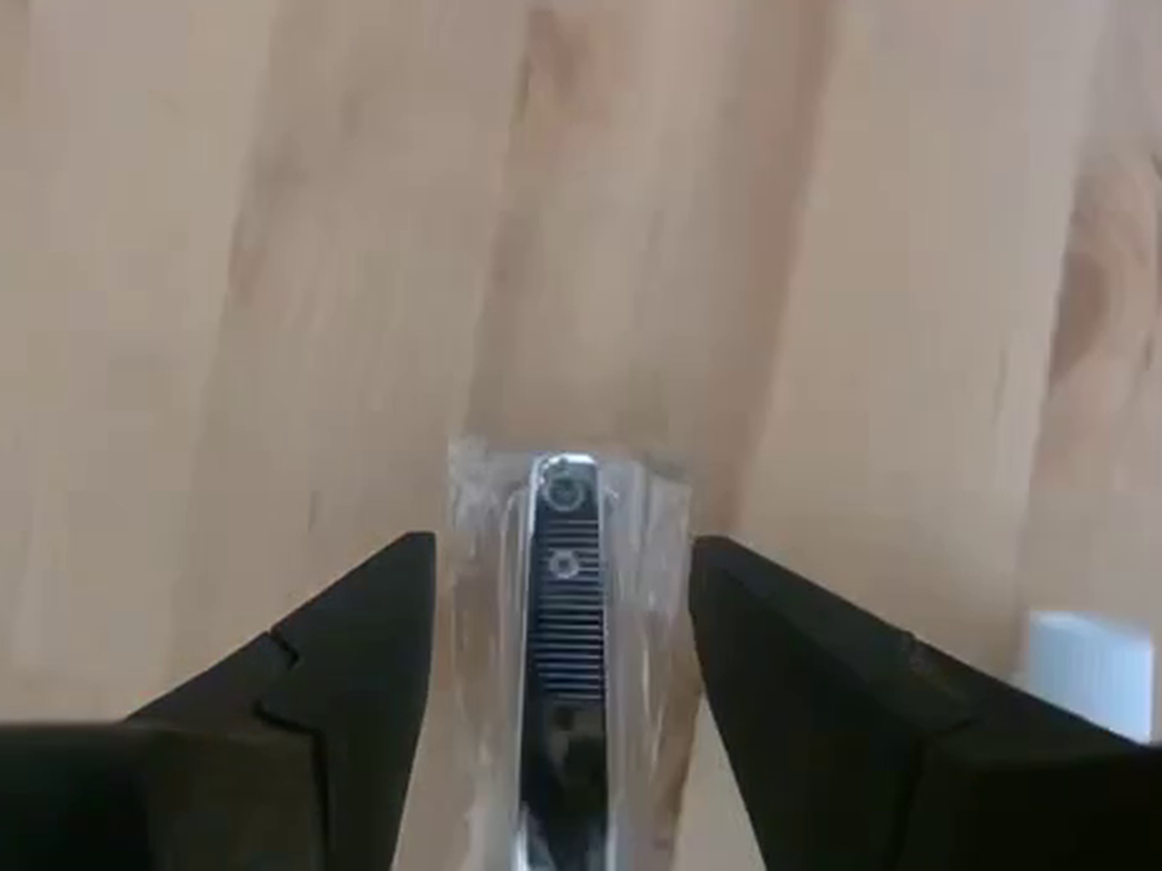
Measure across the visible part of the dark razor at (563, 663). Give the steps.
True span: about 1.2 cm
Edge pixels: (524, 663), (604, 663)
Span in pixels = 604 - 524 = 80 px
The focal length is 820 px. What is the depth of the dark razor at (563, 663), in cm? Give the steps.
Depth = focal length * true span / span in pixels = 820 * 1.2 / 80 = 12.3 cm
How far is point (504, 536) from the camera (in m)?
0.135
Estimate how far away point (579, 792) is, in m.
0.124
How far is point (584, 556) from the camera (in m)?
0.128
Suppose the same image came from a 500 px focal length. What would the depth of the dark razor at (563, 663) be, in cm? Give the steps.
Depth = focal length * true span / span in pixels = 500 * 1.2 / 80 = 7.5 cm
